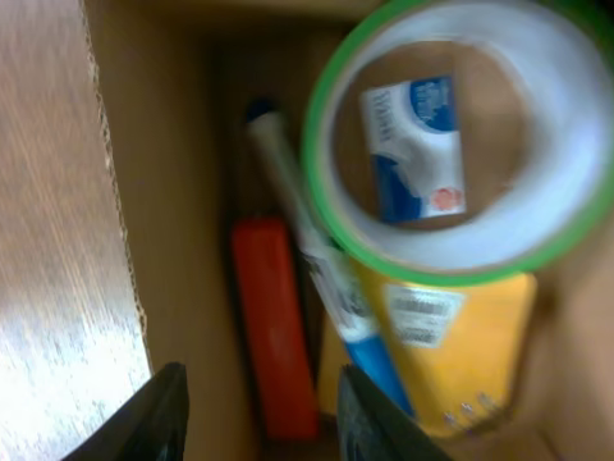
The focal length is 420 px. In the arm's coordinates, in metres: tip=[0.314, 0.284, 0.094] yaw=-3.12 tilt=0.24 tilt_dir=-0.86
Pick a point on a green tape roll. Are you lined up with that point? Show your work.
Green tape roll: pixel (583, 74)
Spot straight below the gripper: (290, 281)
Error right in the picture ≈ 0.083 m
Error up in the picture ≈ 0.071 m
Picture right, in the arm's axes = (cos(yaw), sin(yaw)) = (cos(-3.12), sin(-3.12)) = (-1.000, -0.022)
Picture up, in the arm's axes = (-sin(yaw), cos(yaw)) = (0.022, -1.000)
Move = error right · picture right + error up · picture up = 0.083 · (-1.000, -0.022) + 0.071 · (0.022, -1.000) = (-0.081, -0.073) m
Goal = tip + move = (0.314, 0.284) + (-0.081, -0.073) = (0.233, 0.211) m
Distance to move = √((-0.081)² + (-0.073)²) = 0.109 m
Lined up (within 0.02 m)? 0.109 ≥ 0.02, so no
